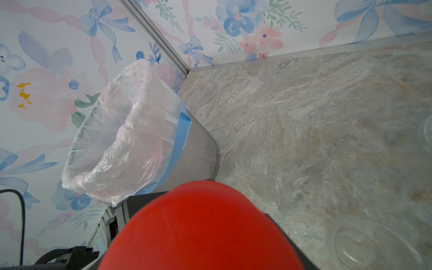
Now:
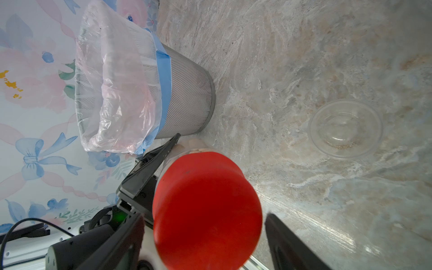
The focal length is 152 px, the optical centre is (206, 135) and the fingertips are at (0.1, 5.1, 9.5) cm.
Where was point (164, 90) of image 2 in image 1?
[176, 148]
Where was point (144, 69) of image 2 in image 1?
[164, 124]
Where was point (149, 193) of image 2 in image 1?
out of view
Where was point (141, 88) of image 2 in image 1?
[155, 140]
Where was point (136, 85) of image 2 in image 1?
[152, 136]
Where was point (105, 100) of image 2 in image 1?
[117, 142]
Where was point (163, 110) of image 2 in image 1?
[168, 167]
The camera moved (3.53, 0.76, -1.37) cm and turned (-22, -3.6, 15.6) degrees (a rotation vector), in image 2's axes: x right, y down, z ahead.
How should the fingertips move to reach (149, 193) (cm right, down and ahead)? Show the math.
In image 1: out of view, so can't triangulate
Estimated depth ≈ 17.8 cm
Right of the camera ≈ -6.7 cm
Down from the camera ≈ 6.4 cm
Offset = (right, down, depth) - fingertips = (-6.7, 6.4, 17.8) - (0.1, 5.1, 9.5) = (-6.8, 1.3, 8.3) cm
If I closed now, would that point be between the fingertips? no
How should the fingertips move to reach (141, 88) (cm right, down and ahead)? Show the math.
In image 1: (155, 140)
Lens distortion: small
Corrected for the turn = (155, 140) rotated by (22, 3.6, -15.6) degrees = (159, 94)
Parallax in x = 159 - 141 = 18 px
Pixels from centre = 159 - 206 = -47 px
Depth = (focal length × move right - pixels from centre × move ahead) / parallax = (152 × 3.53 - (-47) × (-1.37)) / 18 = (536.56 - 64.39) / 18 = 472.17 / 18 = 26.2 cm
Right of the camera ≈ -11.3 cm
Down from the camera ≈ -7.5 cm
Offset = (right, down, depth) - fingertips = (-11.3, -7.5, 26.2) - (0.1, 5.1, 9.5) = (-11.4, -12.6, 16.7) cm
If I closed now, would that point be between the fingertips? no
